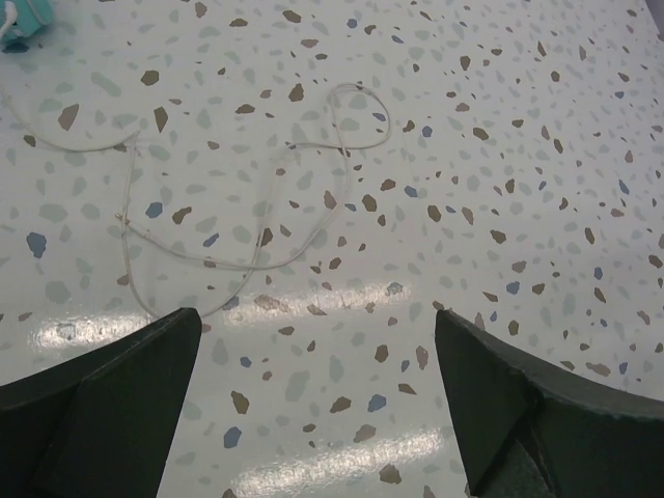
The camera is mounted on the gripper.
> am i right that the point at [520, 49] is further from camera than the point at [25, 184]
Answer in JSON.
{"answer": true}
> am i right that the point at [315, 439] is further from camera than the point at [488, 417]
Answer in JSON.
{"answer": true}
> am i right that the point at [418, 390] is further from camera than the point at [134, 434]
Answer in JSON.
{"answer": true}
